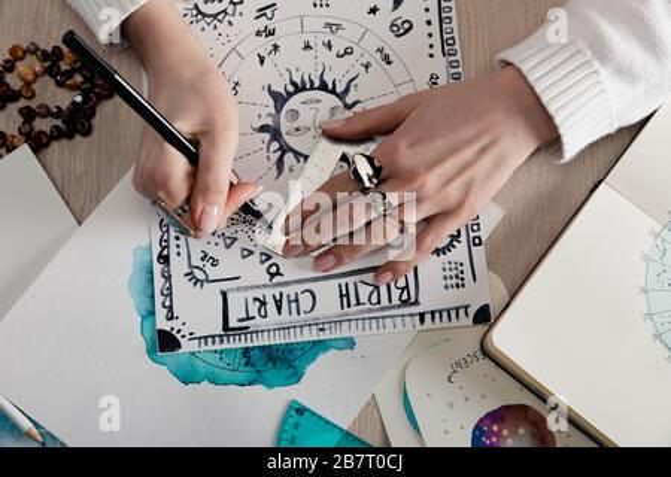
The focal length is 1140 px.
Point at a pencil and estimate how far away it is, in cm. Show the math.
Pixel: (142, 106)
Opposite edges: (66, 33), (261, 219)
Size in the image = √((261 − 66)² + (219 − 33)²) = 269 px
Physical size ≈ 15.6 cm
Distance from the camera = focal length × physical size ÷ size in the image = 1140 × 15.6 ÷ 269 = 66.1 cm
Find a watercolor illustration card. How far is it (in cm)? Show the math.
Pixel: (304, 297)
Opposite edges: (155, 294), (486, 285)
Size in the image = √((486 − 155)² + (294 − 285)²) = 331 px
Physical size ≈ 20.8 cm
Distance from the camera = focal length × physical size ÷ size in the image = 1140 × 20.8 ÷ 331 = 71.6 cm
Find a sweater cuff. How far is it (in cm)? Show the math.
Pixel: (565, 88)
Opposite edges: (531, 36), (598, 137)
Size in the image = √((598 − 531)² + (137 − 36)²) = 121 px
Physical size ≈ 7.5 cm
Distance from the camera = focal length × physical size ÷ size in the image = 1140 × 7.5 ÷ 121 = 70.7 cm
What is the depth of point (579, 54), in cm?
70.7
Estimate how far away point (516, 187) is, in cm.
73.2
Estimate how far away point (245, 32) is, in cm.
75.0
